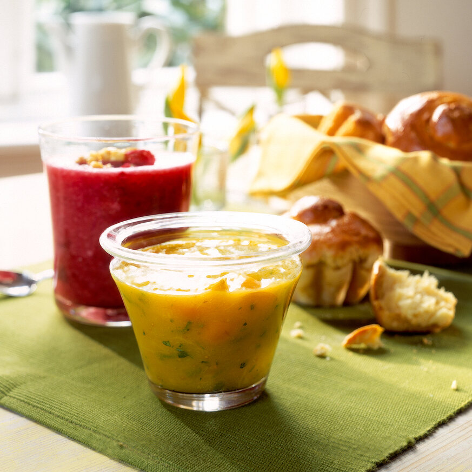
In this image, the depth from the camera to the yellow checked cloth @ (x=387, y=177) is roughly 28.2 inches.
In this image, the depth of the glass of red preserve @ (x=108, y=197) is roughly 24.1 inches.
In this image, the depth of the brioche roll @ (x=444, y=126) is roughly 29.2 inches.
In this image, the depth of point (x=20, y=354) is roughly 23.1 inches.
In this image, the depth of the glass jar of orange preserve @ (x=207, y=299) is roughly 20.0 inches.
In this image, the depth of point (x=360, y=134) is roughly 29.9 inches.
